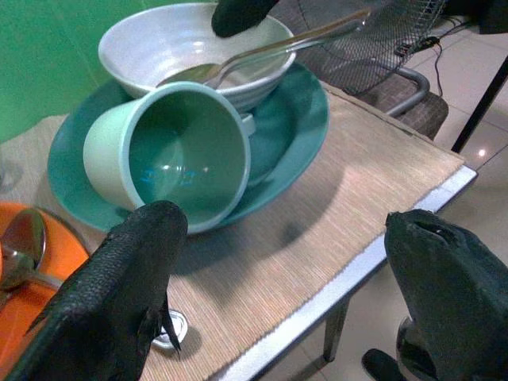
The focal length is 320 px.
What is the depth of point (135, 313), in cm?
6.8
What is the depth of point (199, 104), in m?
0.192
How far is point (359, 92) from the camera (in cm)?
69.2
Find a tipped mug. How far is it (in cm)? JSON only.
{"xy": [171, 155], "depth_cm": 22.7}
